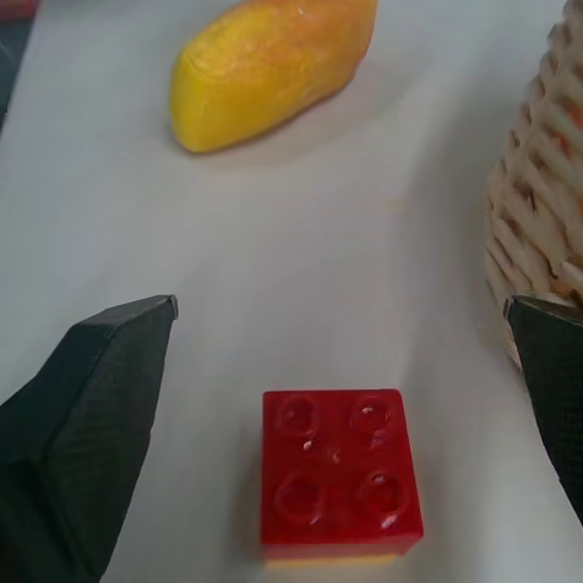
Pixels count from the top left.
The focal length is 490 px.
Would you mind estimating how wide the brick near x=341, y=473 is? Roughly is fine.
0.03 m
